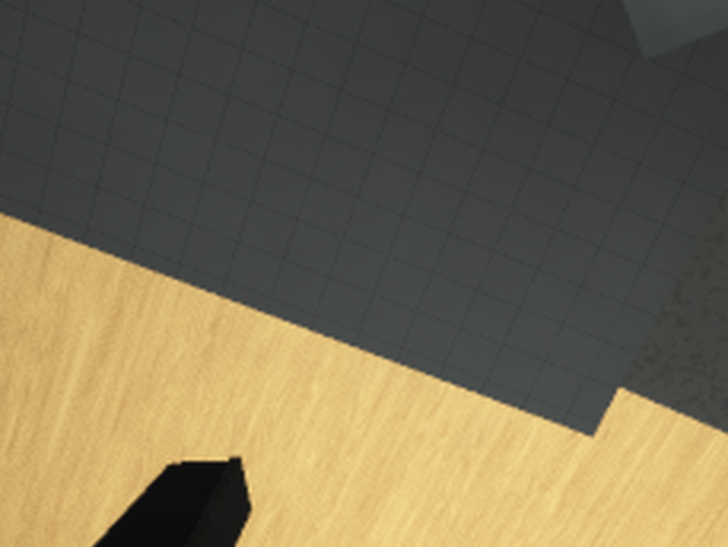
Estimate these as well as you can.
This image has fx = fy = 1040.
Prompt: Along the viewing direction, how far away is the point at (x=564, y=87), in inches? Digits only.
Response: 14

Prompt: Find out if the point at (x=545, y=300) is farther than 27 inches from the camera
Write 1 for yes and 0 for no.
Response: 0

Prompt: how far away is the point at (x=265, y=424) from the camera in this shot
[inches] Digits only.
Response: 57

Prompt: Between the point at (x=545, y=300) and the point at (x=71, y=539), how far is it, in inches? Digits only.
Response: 53

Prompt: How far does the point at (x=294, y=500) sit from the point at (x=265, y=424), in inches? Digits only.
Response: 5

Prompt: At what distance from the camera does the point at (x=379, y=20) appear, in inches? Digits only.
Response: 14

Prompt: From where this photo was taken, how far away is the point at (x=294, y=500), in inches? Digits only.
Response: 59

